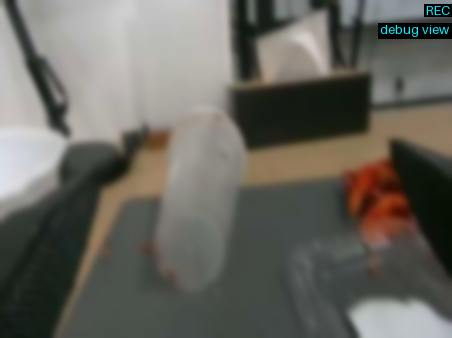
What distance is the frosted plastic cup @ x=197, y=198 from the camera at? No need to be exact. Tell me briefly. Its depth is about 0.29 m.
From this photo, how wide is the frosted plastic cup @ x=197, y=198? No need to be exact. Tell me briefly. roughly 0.07 m
